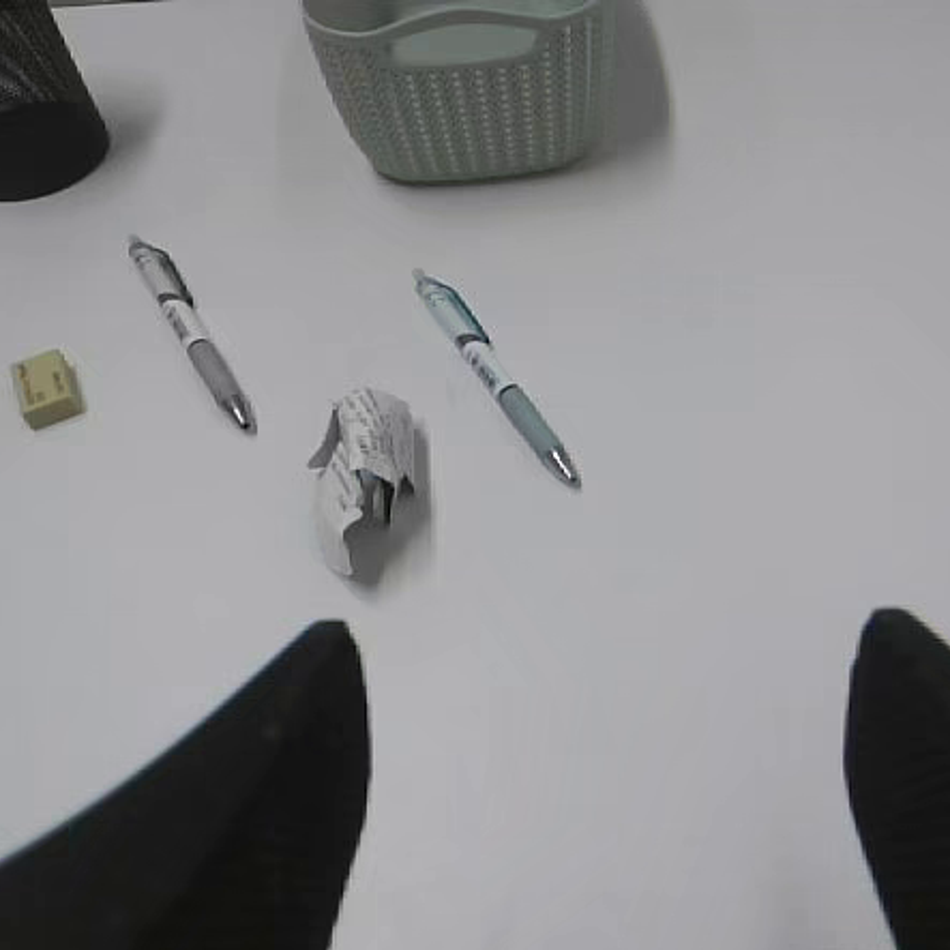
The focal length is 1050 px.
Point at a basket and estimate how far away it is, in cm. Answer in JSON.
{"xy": [485, 86], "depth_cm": 48.5}
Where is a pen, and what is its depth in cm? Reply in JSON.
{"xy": [442, 301], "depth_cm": 47.8}
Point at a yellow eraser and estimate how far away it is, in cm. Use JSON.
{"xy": [48, 387], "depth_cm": 44.6}
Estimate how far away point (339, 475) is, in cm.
39.3
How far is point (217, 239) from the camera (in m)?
0.516
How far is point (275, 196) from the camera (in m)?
0.536
